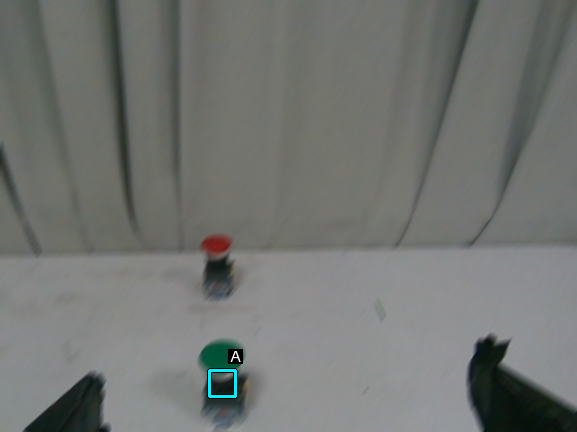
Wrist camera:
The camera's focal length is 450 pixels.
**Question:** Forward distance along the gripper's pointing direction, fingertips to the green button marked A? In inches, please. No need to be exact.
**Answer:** 8 inches

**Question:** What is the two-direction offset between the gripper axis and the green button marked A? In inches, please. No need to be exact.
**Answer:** left by 1 inch, down by 8 inches

